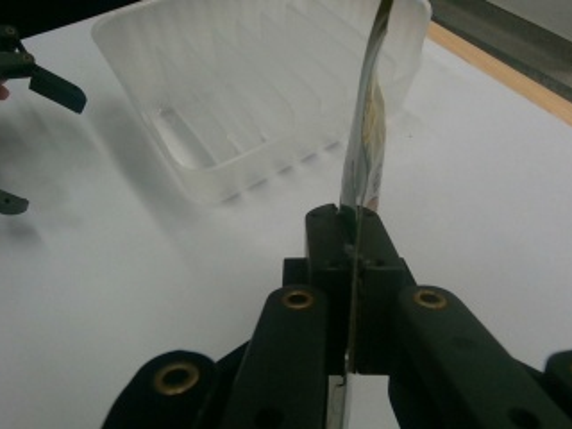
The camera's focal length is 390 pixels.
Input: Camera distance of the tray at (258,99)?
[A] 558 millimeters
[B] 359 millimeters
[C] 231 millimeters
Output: [B]
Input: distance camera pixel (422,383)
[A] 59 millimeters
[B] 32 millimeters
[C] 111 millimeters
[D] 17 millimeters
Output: [A]
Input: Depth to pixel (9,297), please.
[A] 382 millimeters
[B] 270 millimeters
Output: [B]
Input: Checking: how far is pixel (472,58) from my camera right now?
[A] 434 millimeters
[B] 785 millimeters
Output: [A]
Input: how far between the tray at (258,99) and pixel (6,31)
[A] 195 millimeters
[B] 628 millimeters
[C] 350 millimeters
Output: [A]
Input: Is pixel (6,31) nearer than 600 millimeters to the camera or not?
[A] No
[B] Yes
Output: [B]
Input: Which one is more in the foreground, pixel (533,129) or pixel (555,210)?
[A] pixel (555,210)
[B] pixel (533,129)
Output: [A]
